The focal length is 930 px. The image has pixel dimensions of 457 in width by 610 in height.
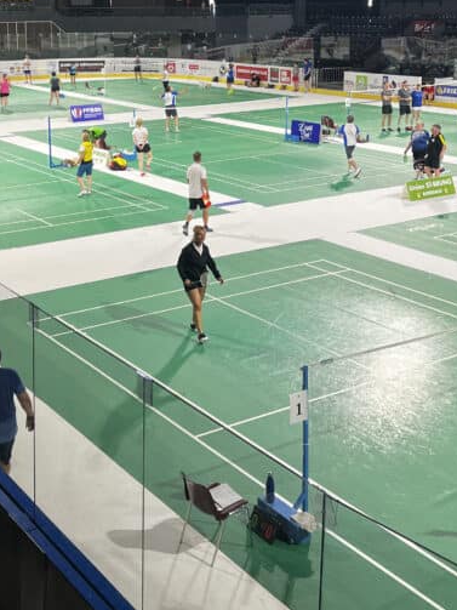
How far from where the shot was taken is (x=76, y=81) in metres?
52.0

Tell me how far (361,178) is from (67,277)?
1103 cm

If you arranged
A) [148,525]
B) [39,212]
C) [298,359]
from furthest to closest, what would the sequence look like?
1. [39,212]
2. [298,359]
3. [148,525]

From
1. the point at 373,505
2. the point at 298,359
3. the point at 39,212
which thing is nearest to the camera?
the point at 373,505

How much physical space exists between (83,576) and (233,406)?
179 inches

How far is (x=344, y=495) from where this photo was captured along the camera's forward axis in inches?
363

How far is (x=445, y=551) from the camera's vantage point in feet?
27.5

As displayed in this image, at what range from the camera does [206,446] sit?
256 inches

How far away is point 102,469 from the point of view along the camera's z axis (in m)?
7.58

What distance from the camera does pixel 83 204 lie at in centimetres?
2184

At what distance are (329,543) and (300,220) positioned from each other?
15196mm

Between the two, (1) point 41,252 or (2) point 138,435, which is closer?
(2) point 138,435

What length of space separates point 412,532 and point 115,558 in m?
2.94

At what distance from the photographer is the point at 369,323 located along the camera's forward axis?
14.1m

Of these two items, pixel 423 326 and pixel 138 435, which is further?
pixel 423 326

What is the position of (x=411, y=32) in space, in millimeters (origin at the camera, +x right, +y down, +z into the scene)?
(10090, -14955, 50262)

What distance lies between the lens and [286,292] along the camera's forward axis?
15514 millimetres

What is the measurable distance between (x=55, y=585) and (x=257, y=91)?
139 ft

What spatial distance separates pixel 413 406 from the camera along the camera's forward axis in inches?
445

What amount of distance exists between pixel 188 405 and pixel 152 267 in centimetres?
1072

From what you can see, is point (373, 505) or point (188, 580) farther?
point (373, 505)

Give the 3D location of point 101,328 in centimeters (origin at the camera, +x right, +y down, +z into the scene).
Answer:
(-185, 32, 1367)

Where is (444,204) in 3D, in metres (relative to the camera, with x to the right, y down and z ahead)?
(5.04, -2.37, 21.91)
